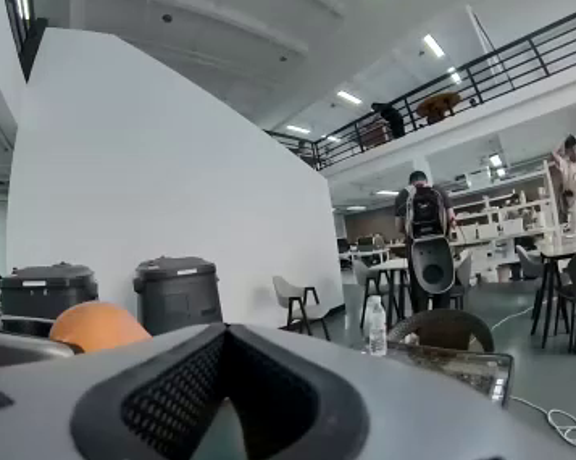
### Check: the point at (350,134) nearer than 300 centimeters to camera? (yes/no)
no

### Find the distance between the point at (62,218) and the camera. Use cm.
138 centimeters

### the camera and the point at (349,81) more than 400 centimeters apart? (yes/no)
yes

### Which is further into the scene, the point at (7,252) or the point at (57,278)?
the point at (7,252)

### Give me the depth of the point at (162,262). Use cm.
146 centimeters

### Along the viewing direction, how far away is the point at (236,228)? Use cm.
246 centimeters

